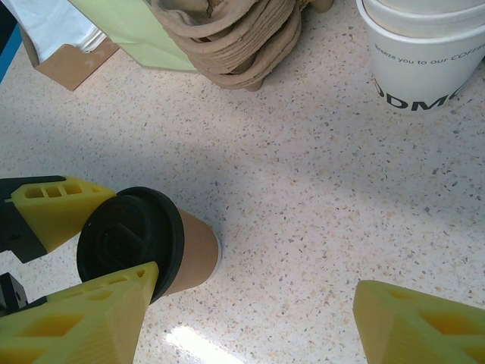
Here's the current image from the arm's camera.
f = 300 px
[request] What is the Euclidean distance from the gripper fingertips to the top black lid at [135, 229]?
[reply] 0.13 meters
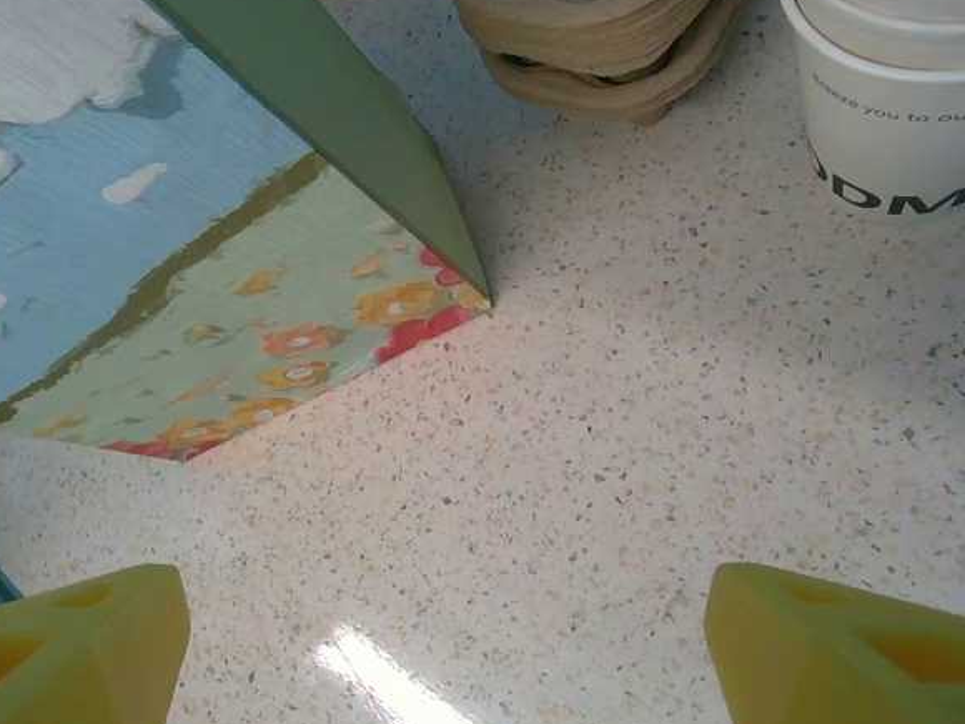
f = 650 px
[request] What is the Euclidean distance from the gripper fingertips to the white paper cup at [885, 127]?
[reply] 0.18 meters
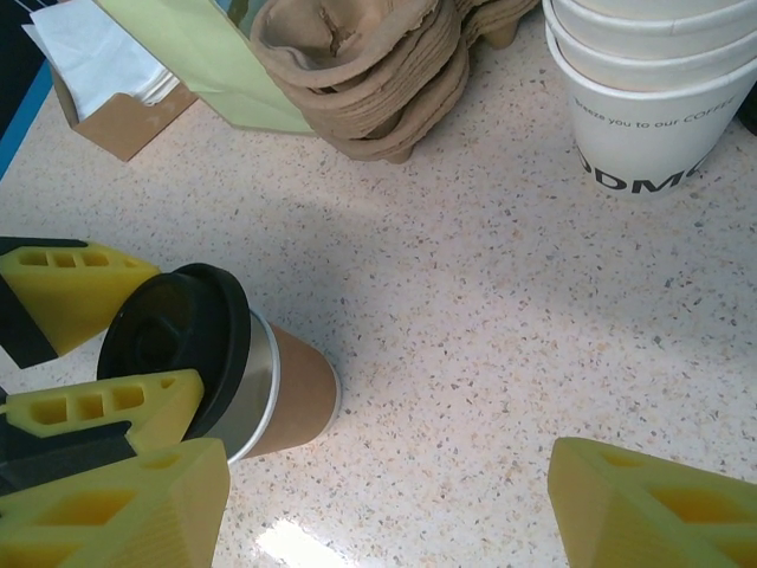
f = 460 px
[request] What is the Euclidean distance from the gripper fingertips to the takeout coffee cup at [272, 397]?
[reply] 0.13 meters
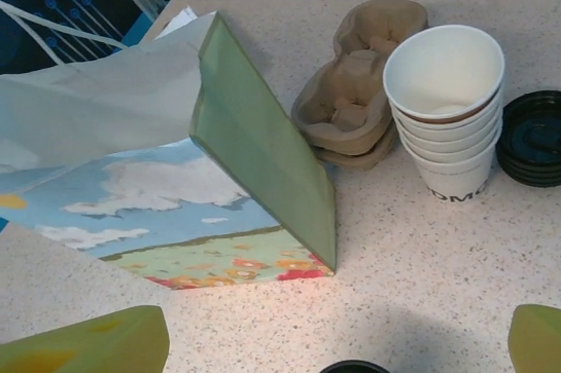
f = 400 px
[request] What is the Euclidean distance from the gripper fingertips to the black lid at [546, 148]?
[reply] 0.37 meters
